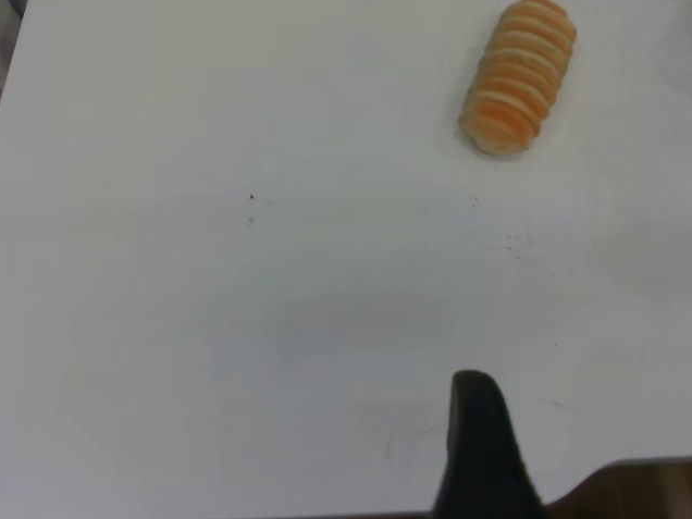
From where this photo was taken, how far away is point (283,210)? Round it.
Maybe 49 cm.
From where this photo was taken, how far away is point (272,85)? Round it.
Maybe 55 cm.
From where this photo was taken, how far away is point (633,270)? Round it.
Maybe 46 cm.
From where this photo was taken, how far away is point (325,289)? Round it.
Maybe 46 cm.
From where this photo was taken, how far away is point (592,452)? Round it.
Maybe 41 cm.
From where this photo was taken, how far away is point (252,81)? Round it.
Maybe 55 cm.
